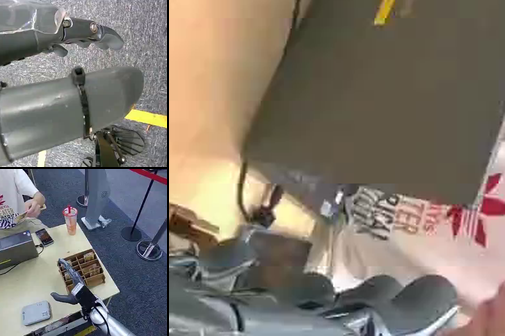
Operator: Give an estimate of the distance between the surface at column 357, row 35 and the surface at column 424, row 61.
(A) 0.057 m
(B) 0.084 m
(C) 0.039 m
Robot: (B)
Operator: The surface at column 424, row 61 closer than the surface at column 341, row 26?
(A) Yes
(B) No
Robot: (A)
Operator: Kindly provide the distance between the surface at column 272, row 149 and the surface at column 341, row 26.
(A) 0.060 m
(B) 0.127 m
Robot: (B)
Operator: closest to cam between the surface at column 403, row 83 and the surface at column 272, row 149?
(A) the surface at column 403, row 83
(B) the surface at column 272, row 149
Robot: (A)
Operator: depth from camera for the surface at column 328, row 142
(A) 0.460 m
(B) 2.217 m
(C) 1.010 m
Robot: (A)
